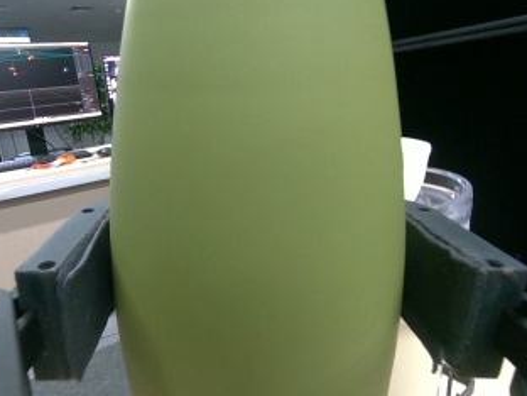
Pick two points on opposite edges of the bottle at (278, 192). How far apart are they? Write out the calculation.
Actual size ≈ 5.8 cm
Edge pixels: (112, 192), (402, 192)
Apparent size = 402 - 112 = 290 px
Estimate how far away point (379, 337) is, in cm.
7.4
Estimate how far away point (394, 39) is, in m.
1.178
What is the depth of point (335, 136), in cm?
6.2
